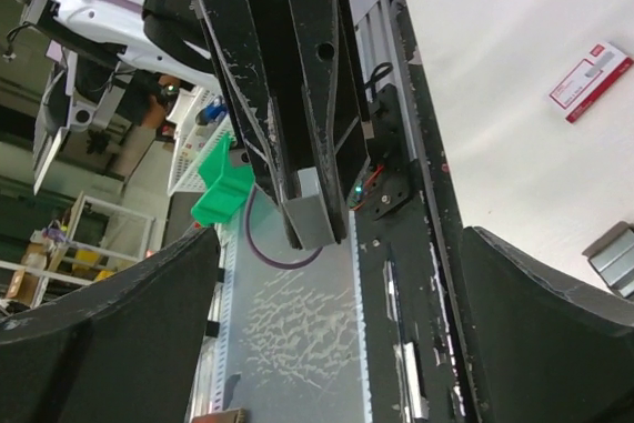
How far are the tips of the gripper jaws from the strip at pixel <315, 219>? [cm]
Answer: About 3.4 cm straight-line.
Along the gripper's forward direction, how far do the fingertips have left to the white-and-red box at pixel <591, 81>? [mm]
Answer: About 240 mm, forward only.
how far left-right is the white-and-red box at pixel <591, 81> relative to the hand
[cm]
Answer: Approximately 21.2 cm to the right.
